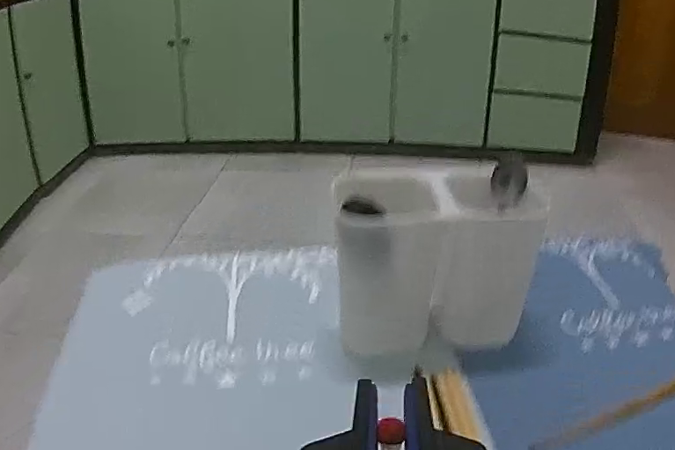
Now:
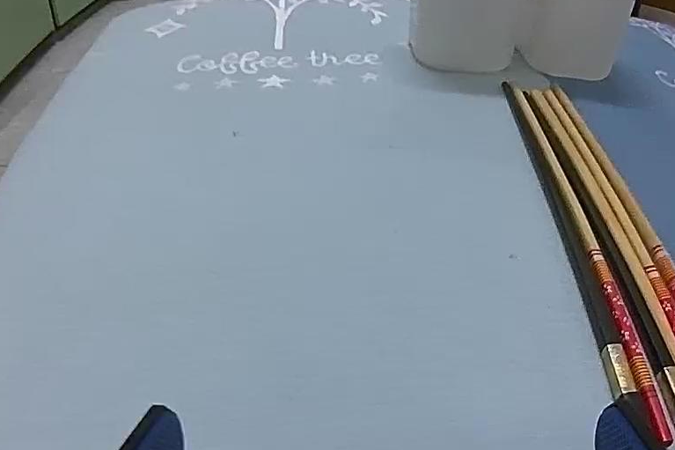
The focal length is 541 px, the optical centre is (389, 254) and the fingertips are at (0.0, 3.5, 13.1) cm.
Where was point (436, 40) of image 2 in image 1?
[359, 336]
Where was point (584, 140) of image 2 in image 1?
[474, 434]
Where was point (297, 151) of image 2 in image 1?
out of view
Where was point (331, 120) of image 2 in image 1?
[269, 424]
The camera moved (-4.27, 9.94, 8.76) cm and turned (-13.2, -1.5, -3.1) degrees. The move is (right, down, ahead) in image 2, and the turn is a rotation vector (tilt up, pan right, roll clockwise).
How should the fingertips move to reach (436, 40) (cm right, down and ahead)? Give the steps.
Same point in image 1: (359, 336)
Lens distortion: too large to triangulate
Estimated depth ≈ 31.5 cm
Right of the camera ≈ 3.0 cm
Down from the camera ≈ -13.2 cm
Offset = (right, down, depth) - fingertips = (3.0, -13.2, 31.5) - (0.0, 3.5, 13.1) = (3.0, -16.7, 18.4) cm
Between the fingers? no
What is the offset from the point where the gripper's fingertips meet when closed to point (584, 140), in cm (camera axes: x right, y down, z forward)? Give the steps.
Same point in image 1: (474, 434)
Lens distortion: too large to triangulate
Estimated depth ≈ 27.8 cm
Right of the camera ≈ 10.7 cm
Down from the camera ≈ -6.3 cm
Offset = (right, down, depth) - fingertips = (10.7, -6.3, 27.8) - (0.0, 3.5, 13.1) = (10.7, -9.8, 14.7) cm
Between the fingers? no
